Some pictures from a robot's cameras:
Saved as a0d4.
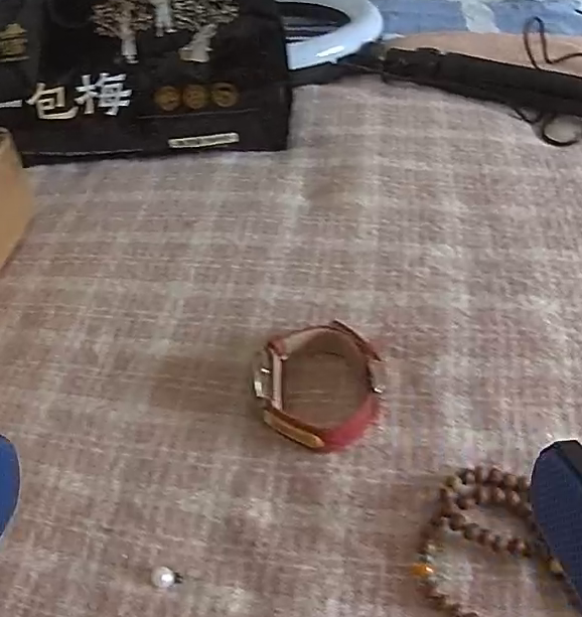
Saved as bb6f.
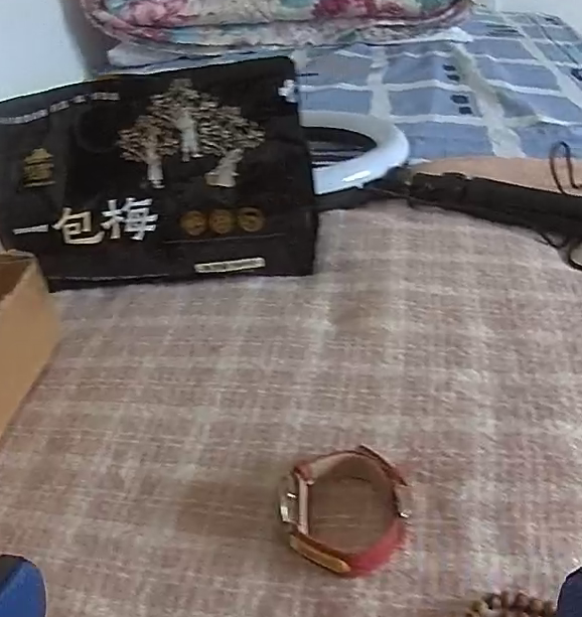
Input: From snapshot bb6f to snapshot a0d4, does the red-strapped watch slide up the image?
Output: yes
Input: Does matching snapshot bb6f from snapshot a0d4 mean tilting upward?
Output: yes
